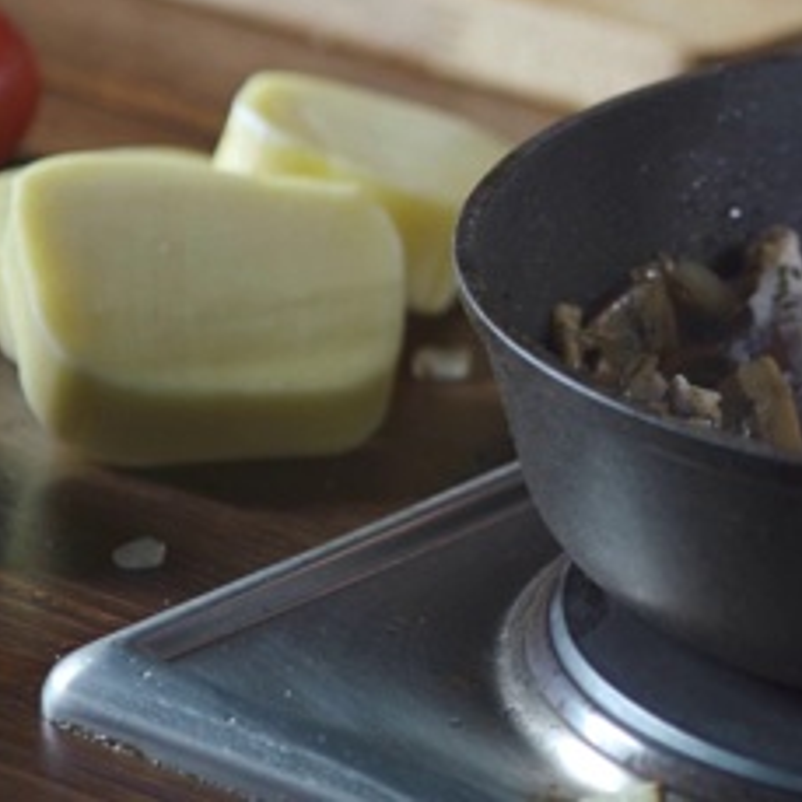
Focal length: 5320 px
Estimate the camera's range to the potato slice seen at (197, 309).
I'd say 114.0 centimeters.
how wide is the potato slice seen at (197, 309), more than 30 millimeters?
yes
